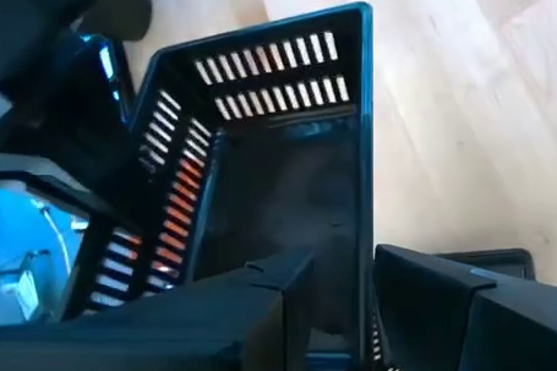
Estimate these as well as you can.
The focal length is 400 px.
<question>What translation, sideways and vertical only, points the jaws at the black basket at (x=254, y=113)? Roughly is fine.</question>
<answer>left 4 cm; up 2 cm</answer>
<question>In the direction the fingers point, how far is the black basket at (x=254, y=113) ahead of the jaws? Roughly is fine.</question>
<answer>14 cm</answer>
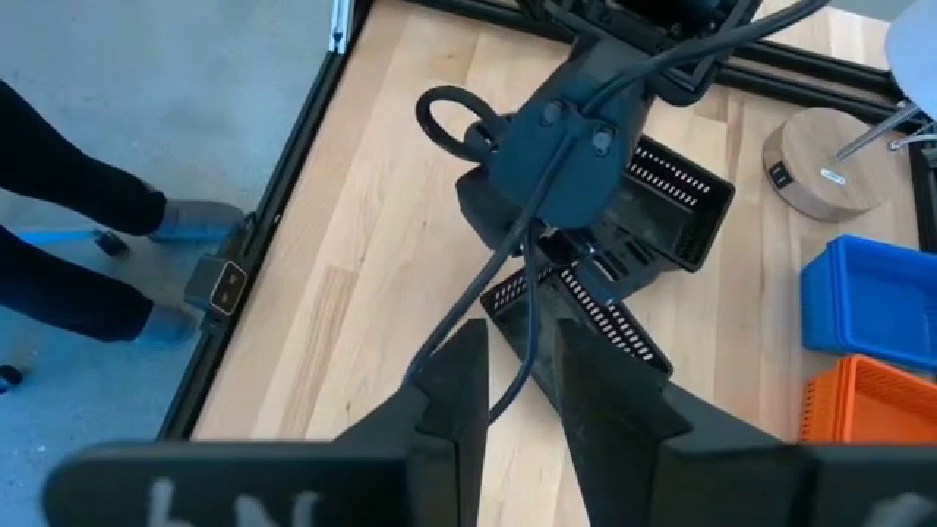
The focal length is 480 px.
<question>In the direction the fingers point, how far is the black basket at (x=505, y=315) ahead of the jaws? Roughly is fine.</question>
<answer>30 cm</answer>
